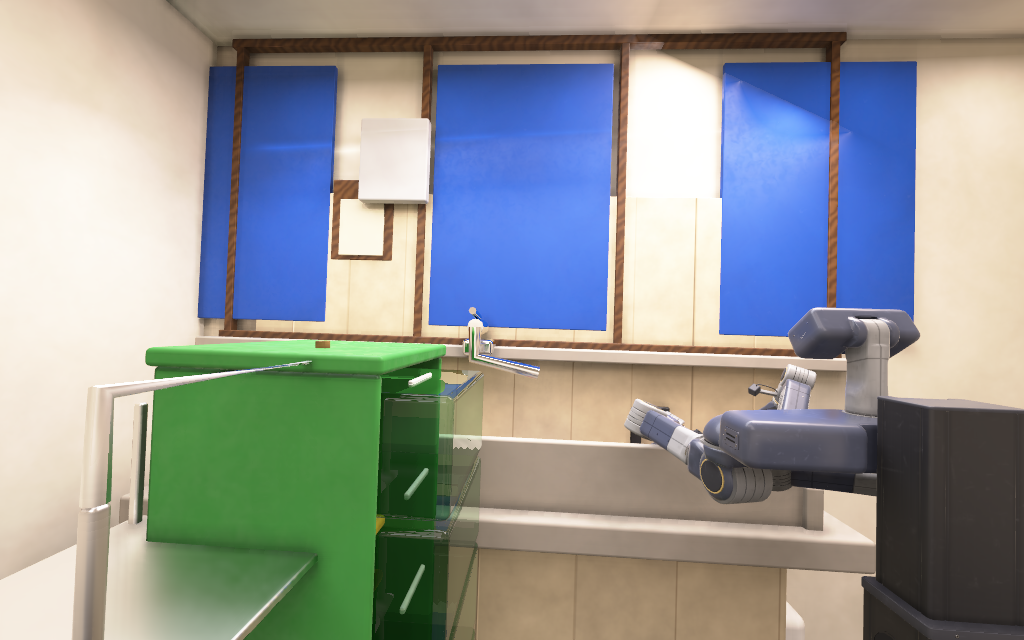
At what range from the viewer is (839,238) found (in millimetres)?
1630

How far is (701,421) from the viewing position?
1.649 m

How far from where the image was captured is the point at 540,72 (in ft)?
5.638

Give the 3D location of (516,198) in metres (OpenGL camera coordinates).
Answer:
(0.020, 0.529, -1.713)

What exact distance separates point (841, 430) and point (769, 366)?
105.4cm

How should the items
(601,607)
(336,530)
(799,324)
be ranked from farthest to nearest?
(601,607) → (799,324) → (336,530)

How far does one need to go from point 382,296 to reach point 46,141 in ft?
3.644

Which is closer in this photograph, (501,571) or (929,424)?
(929,424)

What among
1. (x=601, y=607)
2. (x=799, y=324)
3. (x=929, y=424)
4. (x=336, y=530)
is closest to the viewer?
(x=929, y=424)

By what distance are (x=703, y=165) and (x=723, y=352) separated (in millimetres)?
810

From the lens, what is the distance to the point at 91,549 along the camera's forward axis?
13.67 inches

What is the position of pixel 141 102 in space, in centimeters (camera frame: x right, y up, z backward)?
(-142.0, 83.3, -150.7)

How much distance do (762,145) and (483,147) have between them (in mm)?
1182

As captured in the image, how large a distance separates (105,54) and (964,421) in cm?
245.7

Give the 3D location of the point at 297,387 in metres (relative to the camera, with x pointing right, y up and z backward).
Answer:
(-0.380, -0.120, -0.697)

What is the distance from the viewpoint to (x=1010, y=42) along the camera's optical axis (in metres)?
1.643

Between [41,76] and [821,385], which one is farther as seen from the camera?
[821,385]

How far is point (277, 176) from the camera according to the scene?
177.9 centimetres

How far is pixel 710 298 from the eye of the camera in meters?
1.658

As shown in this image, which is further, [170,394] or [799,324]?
[799,324]

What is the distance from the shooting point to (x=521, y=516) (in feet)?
3.778

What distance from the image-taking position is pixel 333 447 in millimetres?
691

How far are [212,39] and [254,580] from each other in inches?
90.19
